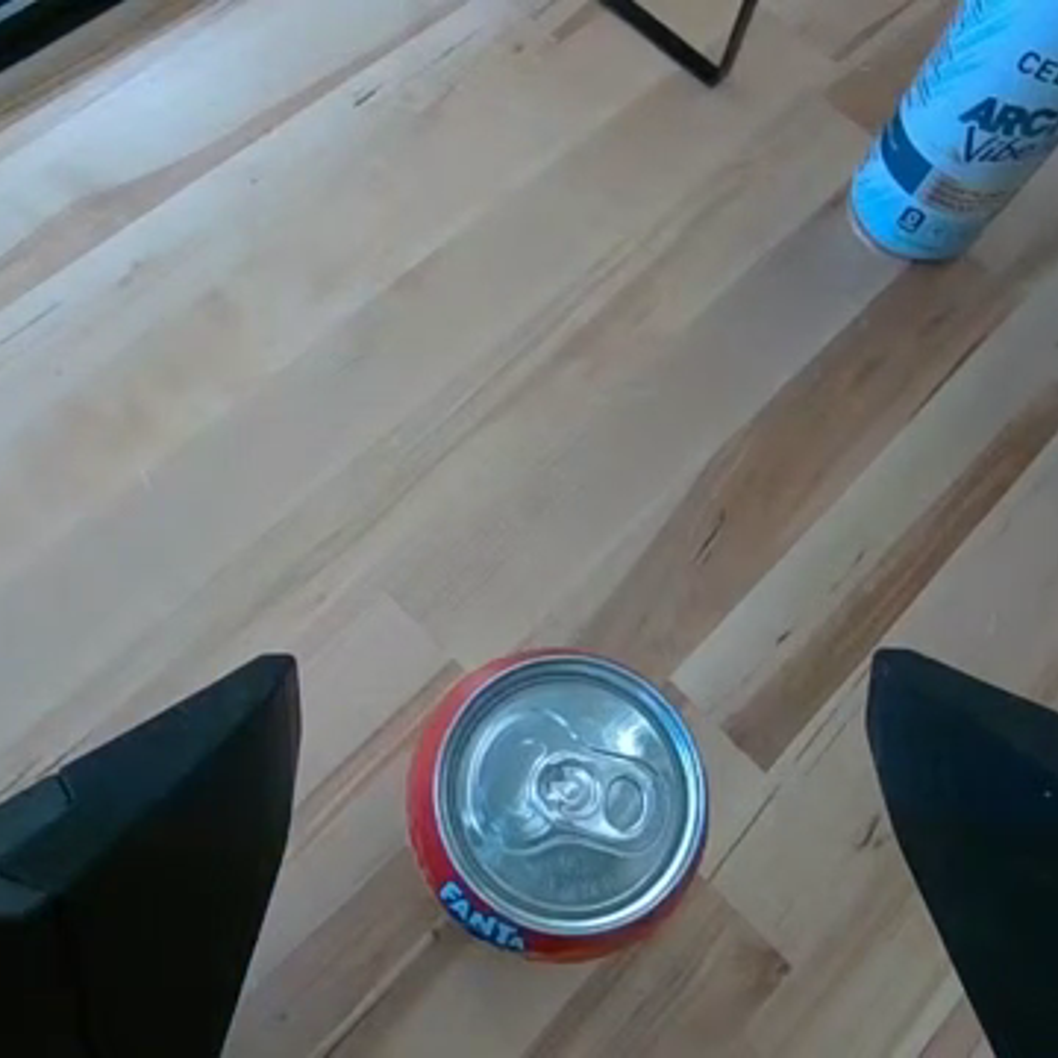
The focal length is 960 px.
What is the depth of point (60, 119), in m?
0.381
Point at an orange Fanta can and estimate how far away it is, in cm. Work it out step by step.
Location: (553, 800)
Edge pixels: (559, 650), (559, 959)
Apparent span = 959 - 650 = 309 px
Actual span: about 6.0 cm
Distance from the camera = focal length * actual span / apparent span = 960 * 6.0 / 309 = 18.6 cm
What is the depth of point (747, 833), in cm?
30.7
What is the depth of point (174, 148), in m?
0.381
